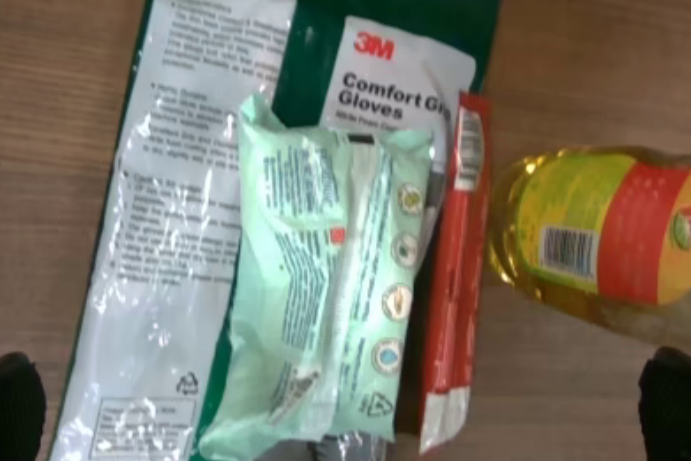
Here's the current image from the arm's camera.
[request] If you cropped rows off the top of the photo one at a time, which of the slim red packet at x=453, y=311 or the pale green wipes pack at x=334, y=182 would disappear first?
[reply] the pale green wipes pack
[request] If the slim red packet at x=453, y=311 and the pale green wipes pack at x=334, y=182 got mixed up and traded places, where would the pale green wipes pack at x=334, y=182 sit relative to the slim red packet at x=453, y=311 afterward, right or left?
[reply] right
[request] After trading the spots of the pale green wipes pack at x=334, y=182 and the slim red packet at x=453, y=311, which way would the slim red packet at x=453, y=311 have moved in the picture, right or left?
[reply] left
[request] If a waterline drawn on the image rose steadily from its bottom edge, which of the pale green wipes pack at x=334, y=182 or the slim red packet at x=453, y=311 would it reach last?
[reply] the pale green wipes pack
